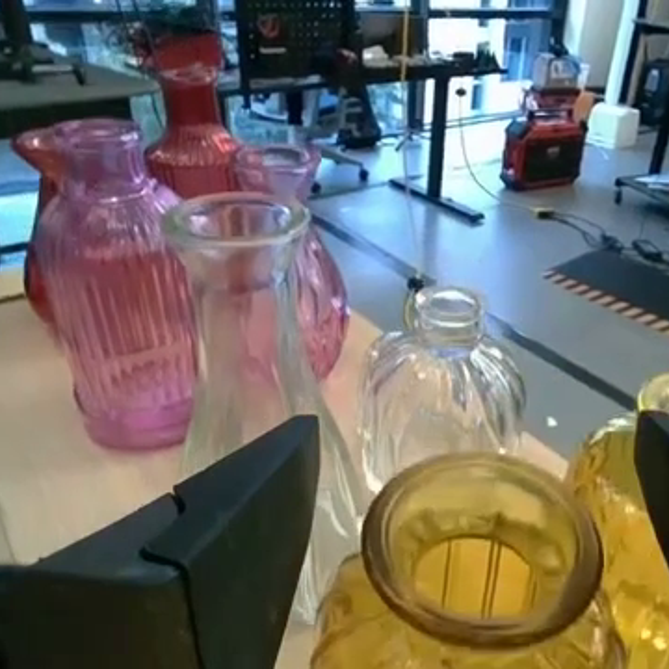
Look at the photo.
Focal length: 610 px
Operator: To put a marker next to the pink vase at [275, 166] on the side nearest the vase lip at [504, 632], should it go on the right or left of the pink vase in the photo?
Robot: right
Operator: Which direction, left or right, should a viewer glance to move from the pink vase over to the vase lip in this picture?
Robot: right
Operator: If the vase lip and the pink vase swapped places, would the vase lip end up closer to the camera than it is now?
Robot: no
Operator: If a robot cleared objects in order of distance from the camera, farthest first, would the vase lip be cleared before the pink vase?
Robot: no
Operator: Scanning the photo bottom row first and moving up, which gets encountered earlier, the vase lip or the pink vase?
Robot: the vase lip
